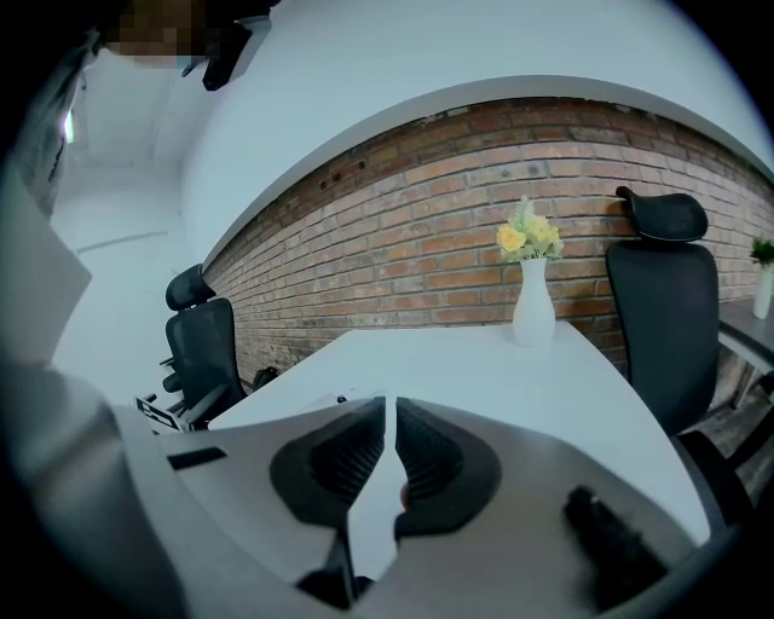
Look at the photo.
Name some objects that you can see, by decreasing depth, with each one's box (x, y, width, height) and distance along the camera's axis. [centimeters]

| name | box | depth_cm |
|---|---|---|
| white vase | [512, 259, 43, 89] | 35.8 |
| yellow flower bouquet | [497, 195, 67, 67] | 30.4 |

